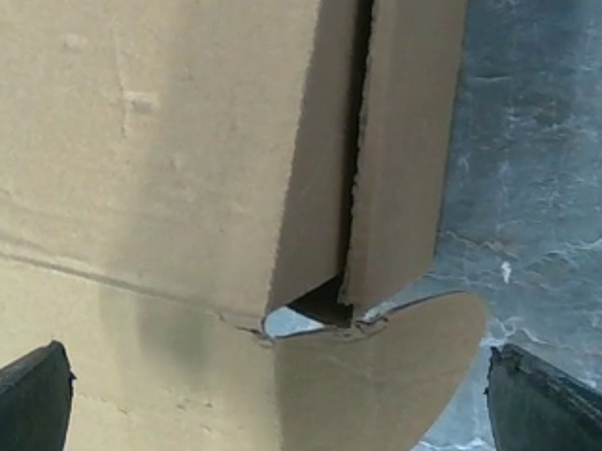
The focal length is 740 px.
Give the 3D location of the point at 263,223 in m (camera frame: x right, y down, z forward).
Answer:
(-0.007, 0.000, 0.146)

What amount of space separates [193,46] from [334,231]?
0.160 ft

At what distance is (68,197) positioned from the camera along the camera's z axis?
0.547ft

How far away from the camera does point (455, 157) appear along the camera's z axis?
0.228m

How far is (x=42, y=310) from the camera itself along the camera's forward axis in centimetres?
17.4

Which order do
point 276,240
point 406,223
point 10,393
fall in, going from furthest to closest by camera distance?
point 406,223
point 276,240
point 10,393

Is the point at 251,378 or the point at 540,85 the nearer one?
the point at 251,378

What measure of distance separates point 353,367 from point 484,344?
9.0 centimetres

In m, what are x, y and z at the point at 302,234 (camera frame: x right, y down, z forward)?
(0.000, 0.002, 0.151)

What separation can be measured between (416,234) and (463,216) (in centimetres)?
2.9

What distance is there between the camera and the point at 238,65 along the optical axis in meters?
0.150

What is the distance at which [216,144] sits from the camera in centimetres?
15.1

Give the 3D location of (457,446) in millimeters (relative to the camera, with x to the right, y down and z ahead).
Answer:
(53, 74, 244)

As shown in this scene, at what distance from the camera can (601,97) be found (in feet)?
0.681

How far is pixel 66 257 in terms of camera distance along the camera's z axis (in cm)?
16.6

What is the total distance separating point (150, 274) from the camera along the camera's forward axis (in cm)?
15.6

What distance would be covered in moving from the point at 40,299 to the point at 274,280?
2.49 inches

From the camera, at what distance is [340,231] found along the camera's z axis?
0.533 ft

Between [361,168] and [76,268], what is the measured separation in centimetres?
6.8

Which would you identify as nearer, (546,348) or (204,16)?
(204,16)

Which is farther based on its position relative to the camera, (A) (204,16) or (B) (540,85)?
(B) (540,85)

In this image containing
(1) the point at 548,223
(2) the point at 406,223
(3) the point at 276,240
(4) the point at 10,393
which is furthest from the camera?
(1) the point at 548,223

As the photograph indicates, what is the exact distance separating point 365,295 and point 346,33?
57 mm
